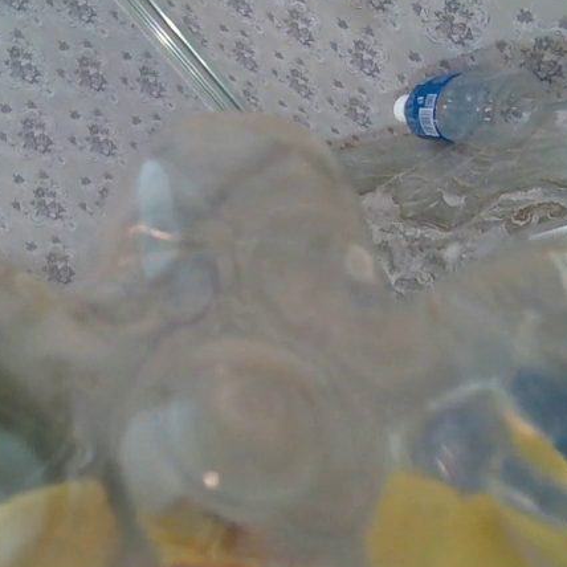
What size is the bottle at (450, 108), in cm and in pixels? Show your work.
Physical span: about 15.0 cm
Opposite edges: (394, 108), (543, 108)
Apparent span = 543 - 394 = 149 px
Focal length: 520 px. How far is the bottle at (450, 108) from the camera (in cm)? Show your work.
Distance from the camera = focal length * physical span / apparent span = 520 * 15.0 / 149 = 52.3 cm
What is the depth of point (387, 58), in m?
0.568
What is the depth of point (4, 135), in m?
0.646
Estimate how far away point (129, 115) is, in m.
0.726
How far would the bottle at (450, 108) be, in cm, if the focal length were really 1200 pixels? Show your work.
Distance from the camera = focal length * physical span / apparent span = 1200 * 15.0 / 149 = 120.8 cm
